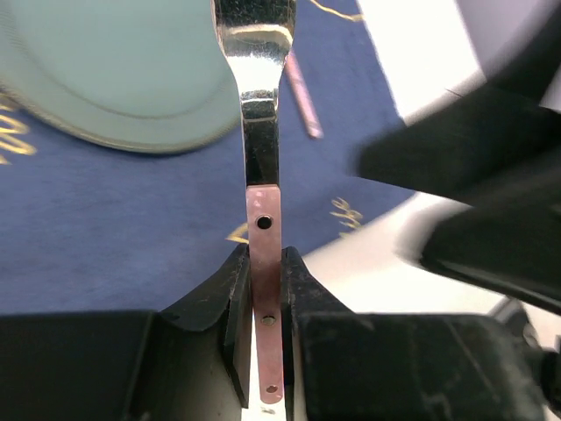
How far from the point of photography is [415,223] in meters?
0.400

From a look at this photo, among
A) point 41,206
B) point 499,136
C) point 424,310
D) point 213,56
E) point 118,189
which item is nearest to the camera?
point 499,136

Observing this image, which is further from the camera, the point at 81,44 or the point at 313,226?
the point at 313,226

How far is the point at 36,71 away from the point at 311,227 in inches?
9.29

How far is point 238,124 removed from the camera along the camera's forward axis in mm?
300

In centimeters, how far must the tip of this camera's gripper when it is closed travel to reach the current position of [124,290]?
13.4

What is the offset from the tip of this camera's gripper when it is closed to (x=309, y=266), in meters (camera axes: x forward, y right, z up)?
(0.164, 0.030, -0.030)

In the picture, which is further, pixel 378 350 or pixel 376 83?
pixel 376 83

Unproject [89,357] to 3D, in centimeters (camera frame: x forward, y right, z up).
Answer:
(3.2, -1.8, -1.4)

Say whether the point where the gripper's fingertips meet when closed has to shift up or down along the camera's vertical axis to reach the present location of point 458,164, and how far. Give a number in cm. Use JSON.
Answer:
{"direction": "up", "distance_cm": 3.9}

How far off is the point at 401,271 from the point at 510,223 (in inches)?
12.09

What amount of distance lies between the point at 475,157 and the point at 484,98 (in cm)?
2.5

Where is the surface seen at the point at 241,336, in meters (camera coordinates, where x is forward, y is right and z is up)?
(0.095, -0.011, -0.033)

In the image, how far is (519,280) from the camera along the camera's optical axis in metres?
0.085

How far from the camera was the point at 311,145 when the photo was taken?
1.112ft

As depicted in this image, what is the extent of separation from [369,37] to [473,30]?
303 millimetres

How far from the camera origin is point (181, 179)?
265 millimetres

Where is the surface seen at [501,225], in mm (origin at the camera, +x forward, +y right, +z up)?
(81, 52, -2)

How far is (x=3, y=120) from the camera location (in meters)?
0.212

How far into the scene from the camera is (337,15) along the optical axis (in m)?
0.394

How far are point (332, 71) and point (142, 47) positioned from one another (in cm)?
19.8

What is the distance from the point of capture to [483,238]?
82 mm

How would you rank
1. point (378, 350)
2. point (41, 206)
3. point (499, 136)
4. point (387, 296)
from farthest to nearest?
1. point (387, 296)
2. point (41, 206)
3. point (499, 136)
4. point (378, 350)

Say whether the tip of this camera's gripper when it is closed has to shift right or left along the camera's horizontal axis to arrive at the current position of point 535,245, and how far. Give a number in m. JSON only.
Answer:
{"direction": "right", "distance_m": 0.067}

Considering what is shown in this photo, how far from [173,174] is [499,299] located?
17.60 inches

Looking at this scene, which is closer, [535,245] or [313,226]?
[535,245]

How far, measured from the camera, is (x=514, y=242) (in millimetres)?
82
